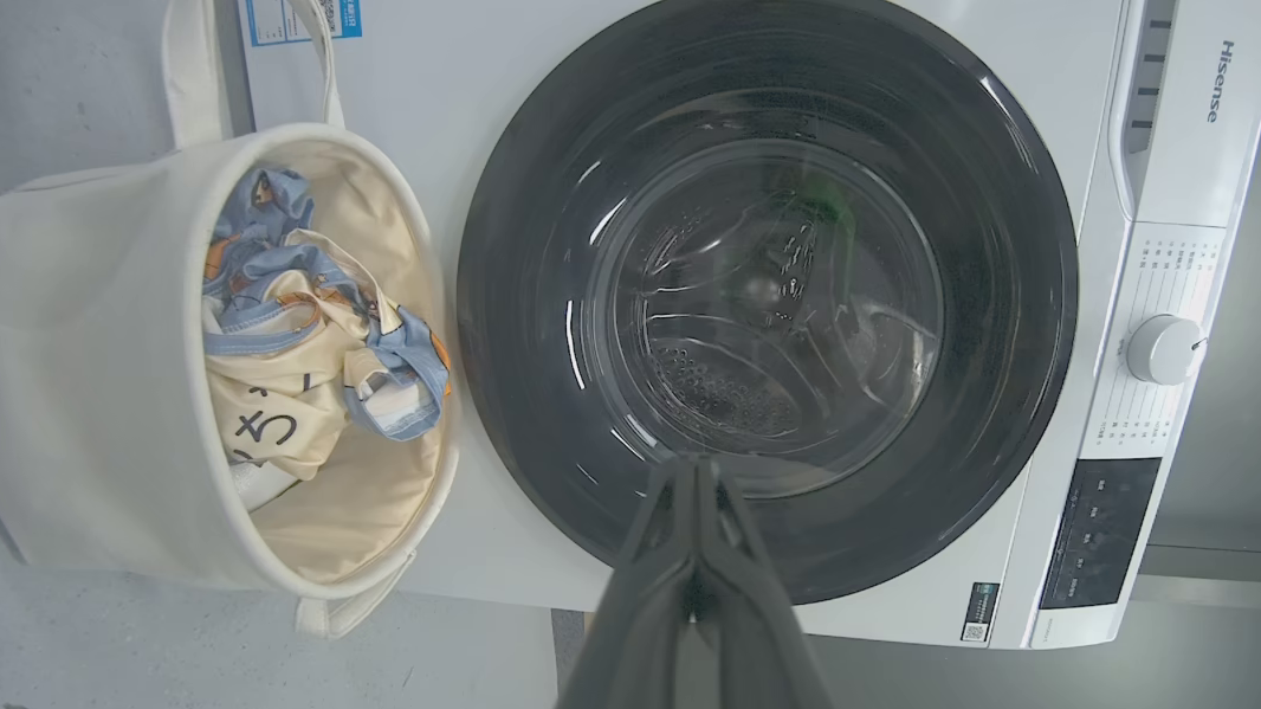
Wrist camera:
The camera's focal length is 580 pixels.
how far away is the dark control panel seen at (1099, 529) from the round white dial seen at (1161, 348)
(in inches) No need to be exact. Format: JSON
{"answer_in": 7}
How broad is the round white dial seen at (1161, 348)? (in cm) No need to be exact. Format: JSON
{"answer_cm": 5}
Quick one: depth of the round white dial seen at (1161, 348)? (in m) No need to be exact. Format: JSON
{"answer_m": 0.44}
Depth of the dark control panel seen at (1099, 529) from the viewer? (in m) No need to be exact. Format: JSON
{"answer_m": 0.50}
